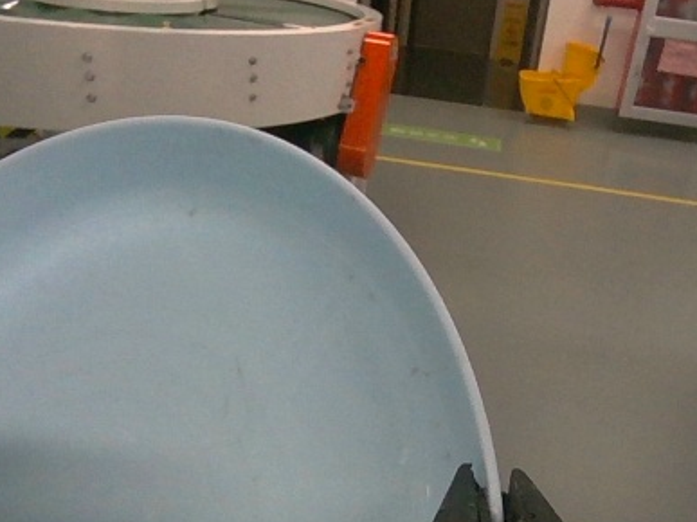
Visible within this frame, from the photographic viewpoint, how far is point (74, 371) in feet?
0.516

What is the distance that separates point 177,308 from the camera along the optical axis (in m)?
0.152

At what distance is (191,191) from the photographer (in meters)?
0.156

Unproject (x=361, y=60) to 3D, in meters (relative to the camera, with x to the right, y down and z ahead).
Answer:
(0.040, -0.582, 2.171)

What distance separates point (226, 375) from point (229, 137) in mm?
47

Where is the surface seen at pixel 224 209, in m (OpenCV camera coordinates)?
(-0.025, -0.010, 0.152)

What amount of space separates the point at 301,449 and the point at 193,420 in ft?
0.085

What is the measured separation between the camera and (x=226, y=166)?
150 millimetres

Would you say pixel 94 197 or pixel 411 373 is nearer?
pixel 411 373

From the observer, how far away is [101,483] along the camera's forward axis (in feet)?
0.469

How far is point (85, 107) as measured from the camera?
1.724 metres

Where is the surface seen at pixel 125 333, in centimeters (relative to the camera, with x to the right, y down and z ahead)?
(-4.6, 1.6, 15.5)

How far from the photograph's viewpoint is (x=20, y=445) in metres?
0.155

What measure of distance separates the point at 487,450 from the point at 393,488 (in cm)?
2.6

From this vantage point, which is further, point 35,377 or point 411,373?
point 35,377

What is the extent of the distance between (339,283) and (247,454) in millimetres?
36

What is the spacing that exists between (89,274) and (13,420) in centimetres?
3.5

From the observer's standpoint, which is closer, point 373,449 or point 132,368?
point 373,449

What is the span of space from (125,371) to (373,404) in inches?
2.27

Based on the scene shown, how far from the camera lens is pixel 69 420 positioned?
0.153 metres

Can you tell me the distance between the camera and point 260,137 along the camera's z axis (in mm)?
143
